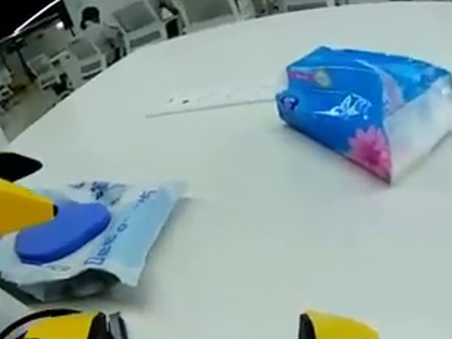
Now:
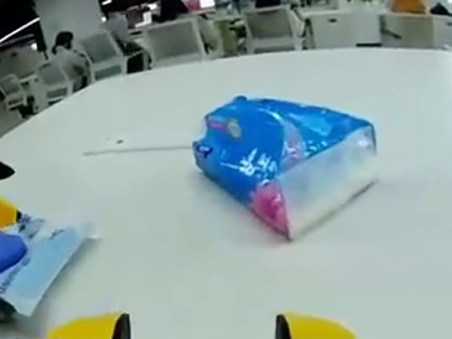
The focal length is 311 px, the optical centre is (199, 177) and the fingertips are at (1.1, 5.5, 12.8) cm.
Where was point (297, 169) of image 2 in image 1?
[397, 115]
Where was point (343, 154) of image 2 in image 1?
[429, 102]
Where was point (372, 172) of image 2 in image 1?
[449, 121]
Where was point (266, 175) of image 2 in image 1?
[366, 121]
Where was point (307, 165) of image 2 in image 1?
[404, 111]
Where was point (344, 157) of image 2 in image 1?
[430, 105]
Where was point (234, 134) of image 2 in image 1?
[322, 84]
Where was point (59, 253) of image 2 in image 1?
[155, 215]
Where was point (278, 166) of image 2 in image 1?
[379, 112]
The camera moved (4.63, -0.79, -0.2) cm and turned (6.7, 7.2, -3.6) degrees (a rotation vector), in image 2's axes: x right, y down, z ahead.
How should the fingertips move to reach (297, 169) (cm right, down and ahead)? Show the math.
Match in image 1: (397, 115)
Lens distortion: too large to triangulate
Depth ≈ 19.1 cm
Right of the camera ≈ 6.2 cm
Down from the camera ≈ -0.5 cm
Offset = (right, down, depth) − fingertips = (6.2, -0.5, 19.1) − (1.1, 5.5, 12.8) = (5.1, -6.0, 6.3) cm
If I closed now, would that point be between the fingertips? no
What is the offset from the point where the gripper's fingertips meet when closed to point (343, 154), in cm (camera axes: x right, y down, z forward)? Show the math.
Match in image 1: (429, 102)
Lens distortion: too large to triangulate
Depth ≈ 20.3 cm
Right of the camera ≈ 10.2 cm
Down from the camera ≈ -1.7 cm
Offset = (right, down, depth) − fingertips = (10.2, -1.7, 20.3) − (1.1, 5.5, 12.8) = (9.1, -7.2, 7.5) cm
If I closed now, would that point be between the fingertips? no
